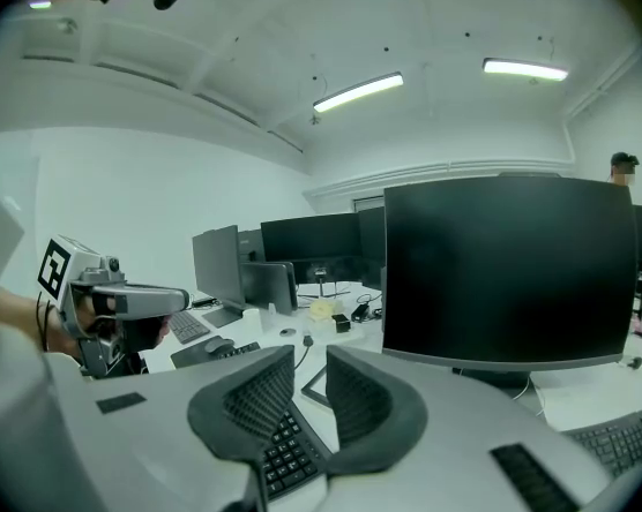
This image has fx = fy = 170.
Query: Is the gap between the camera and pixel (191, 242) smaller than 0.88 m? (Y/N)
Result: N
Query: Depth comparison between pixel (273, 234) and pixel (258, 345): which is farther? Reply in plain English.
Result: It's pixel (273, 234).
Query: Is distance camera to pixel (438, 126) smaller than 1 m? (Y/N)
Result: N
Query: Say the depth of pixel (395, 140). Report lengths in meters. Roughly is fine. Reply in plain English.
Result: 2.7 m, roughly.
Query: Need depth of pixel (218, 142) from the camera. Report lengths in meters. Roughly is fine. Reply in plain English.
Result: Close to 2.0 m.
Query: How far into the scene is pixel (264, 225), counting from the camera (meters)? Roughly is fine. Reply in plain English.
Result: Its depth is about 0.9 m.
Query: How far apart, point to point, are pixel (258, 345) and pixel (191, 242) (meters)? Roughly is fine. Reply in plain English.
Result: Around 1.7 m.
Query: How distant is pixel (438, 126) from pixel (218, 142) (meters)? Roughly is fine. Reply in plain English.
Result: Estimated: 3.5 m.
